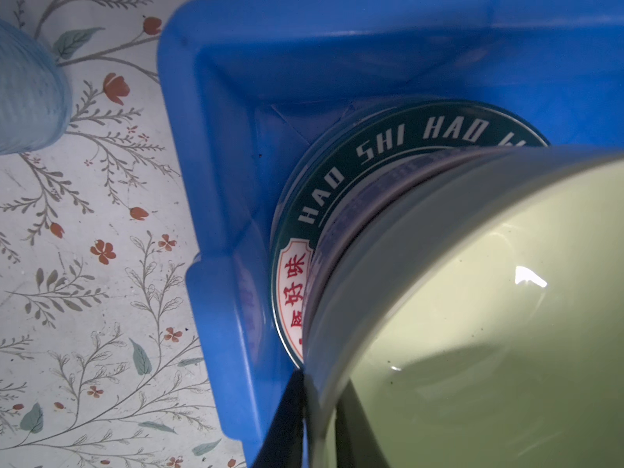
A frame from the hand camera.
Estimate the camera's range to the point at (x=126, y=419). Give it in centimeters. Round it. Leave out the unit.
24
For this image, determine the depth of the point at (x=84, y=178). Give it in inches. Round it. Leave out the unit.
7
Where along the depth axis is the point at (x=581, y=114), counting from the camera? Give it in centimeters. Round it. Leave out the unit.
19
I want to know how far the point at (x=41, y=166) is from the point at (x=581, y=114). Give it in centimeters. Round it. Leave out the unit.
38
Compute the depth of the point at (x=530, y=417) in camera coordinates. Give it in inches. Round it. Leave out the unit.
5
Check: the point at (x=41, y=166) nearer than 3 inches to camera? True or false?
false
